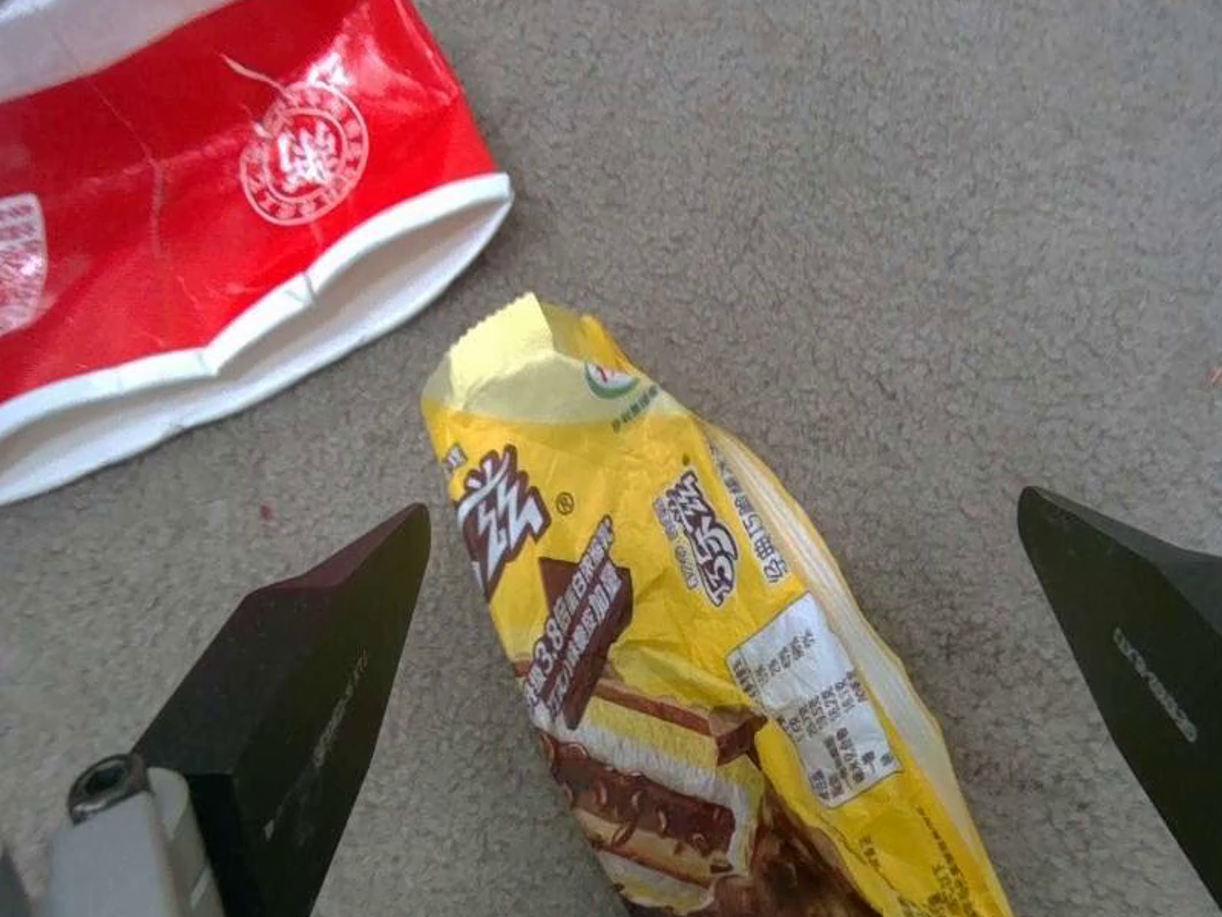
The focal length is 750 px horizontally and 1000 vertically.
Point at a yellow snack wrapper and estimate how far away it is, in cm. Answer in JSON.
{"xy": [692, 681], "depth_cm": 16.6}
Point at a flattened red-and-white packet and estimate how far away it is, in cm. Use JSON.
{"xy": [187, 233], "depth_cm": 21.4}
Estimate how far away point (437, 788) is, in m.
0.179
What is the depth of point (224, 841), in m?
0.077
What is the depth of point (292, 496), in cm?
20.5
